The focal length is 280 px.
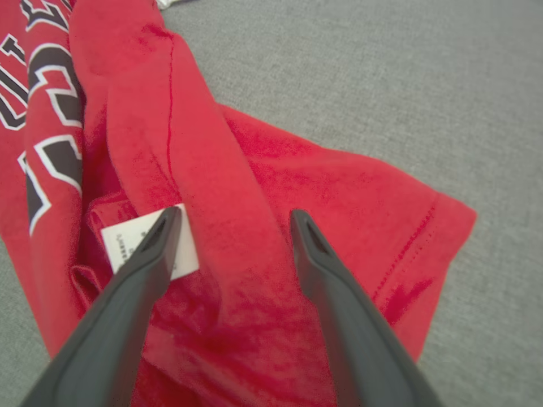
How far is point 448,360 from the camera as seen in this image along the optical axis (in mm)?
119

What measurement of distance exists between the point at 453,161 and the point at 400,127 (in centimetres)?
3.2

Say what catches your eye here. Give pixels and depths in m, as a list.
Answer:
- bunched hem (240, 265): 0.111 m
- white care label (126, 238): 0.098 m

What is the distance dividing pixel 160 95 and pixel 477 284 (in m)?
0.170

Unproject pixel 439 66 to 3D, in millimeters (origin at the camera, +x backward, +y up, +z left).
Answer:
(-182, 86, -105)

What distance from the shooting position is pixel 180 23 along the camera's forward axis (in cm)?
19.0

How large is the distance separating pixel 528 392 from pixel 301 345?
0.309 feet

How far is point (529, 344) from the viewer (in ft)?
0.400

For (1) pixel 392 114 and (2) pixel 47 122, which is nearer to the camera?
(2) pixel 47 122

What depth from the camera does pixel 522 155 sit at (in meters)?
0.158

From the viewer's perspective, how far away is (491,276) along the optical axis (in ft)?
0.431

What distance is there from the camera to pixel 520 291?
13.0 centimetres

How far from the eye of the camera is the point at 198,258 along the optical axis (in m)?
0.111

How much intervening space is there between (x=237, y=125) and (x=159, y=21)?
0.079 m

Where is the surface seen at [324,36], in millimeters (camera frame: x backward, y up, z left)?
(-189, 113, -36)

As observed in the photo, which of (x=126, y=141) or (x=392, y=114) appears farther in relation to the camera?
(x=392, y=114)

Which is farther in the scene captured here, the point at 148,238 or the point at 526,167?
the point at 526,167

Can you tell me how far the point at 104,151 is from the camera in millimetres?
127
